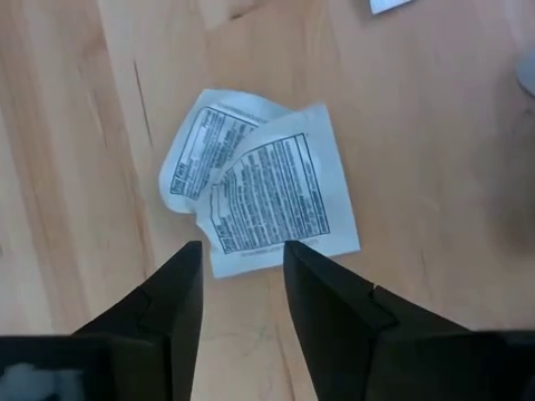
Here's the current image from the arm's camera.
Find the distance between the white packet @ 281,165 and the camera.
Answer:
The distance between the camera and the white packet @ 281,165 comes out to 12.0 cm.
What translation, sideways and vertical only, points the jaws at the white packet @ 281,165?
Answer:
Lining the jaws up with the white packet @ 281,165 requires a translation of 1.1 cm to the right and 2.4 cm up.
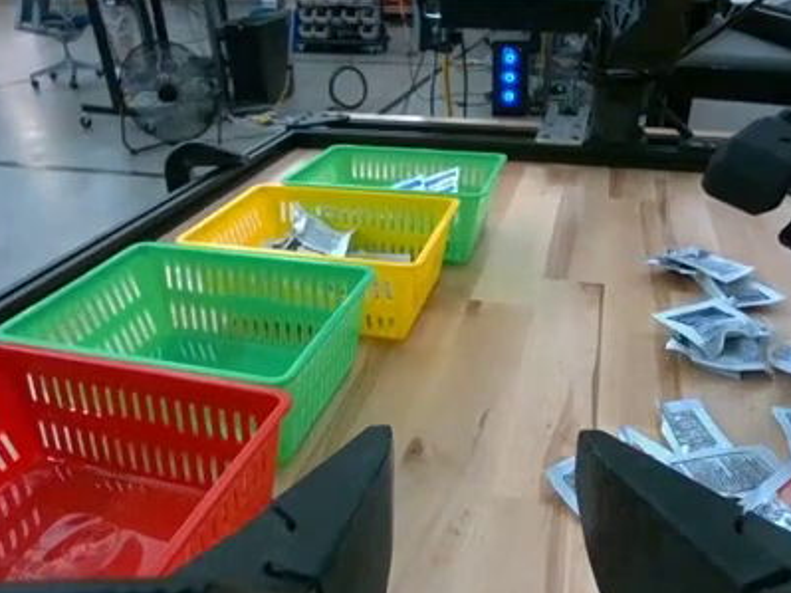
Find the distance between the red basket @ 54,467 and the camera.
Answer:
The distance between the camera and the red basket @ 54,467 comes out to 30.0 cm.
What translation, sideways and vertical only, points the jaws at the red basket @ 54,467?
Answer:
Lining the jaws up with the red basket @ 54,467 requires a translation of 18.9 cm to the left and 10.2 cm down.
